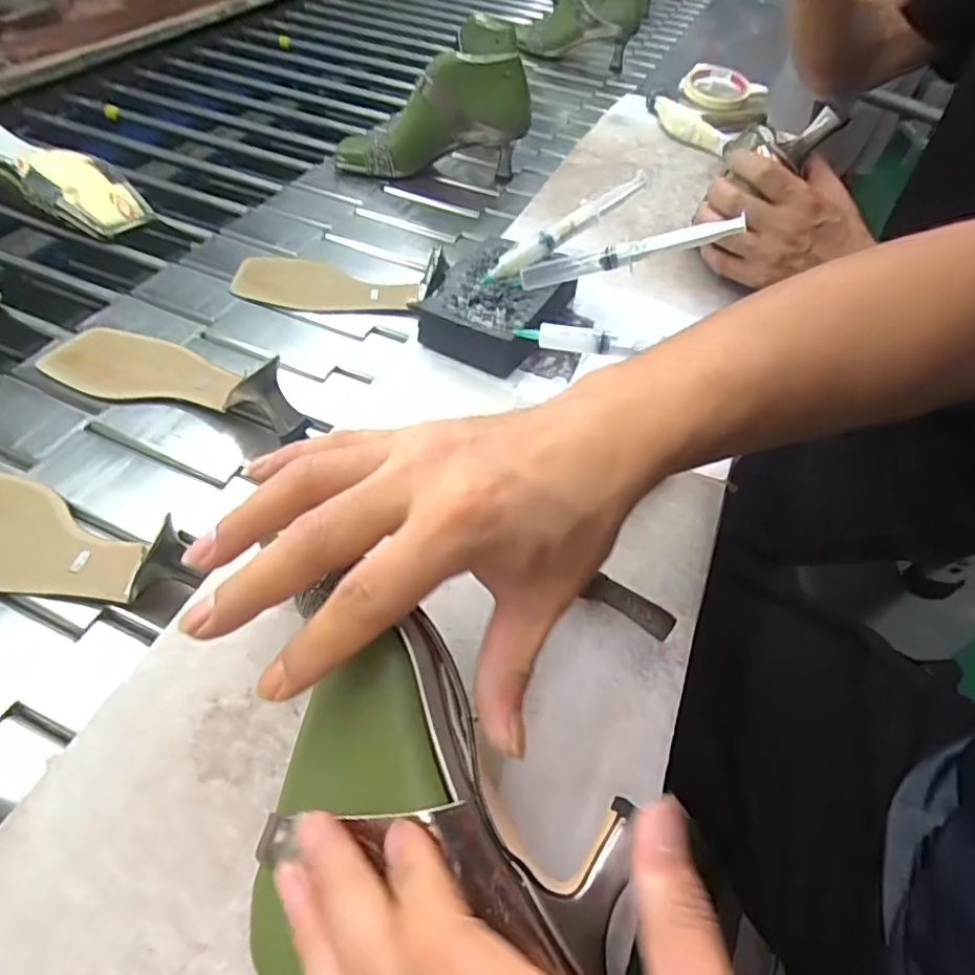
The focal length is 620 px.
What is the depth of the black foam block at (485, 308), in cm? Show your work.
Edge pixels: (510, 241), (429, 349)
Physical size ≈ 10.5 cm
Size in pixels = √((510 - 429)² + (349 - 241)²) = 135 px
Distance from the camera = focal length · physical size / size in pixels = 620 · 10.5 / 135 = 48.2 cm
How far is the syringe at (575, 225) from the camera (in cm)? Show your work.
Edge pixels: (484, 279), (646, 182)
Physical size ≈ 14.4 cm
Size in pixels = √((646 - 484)² + (279 - 182)²) = 189 px
Distance from the camera = focal length · physical size / size in pixels = 620 · 14.4 / 189 = 47.2 cm
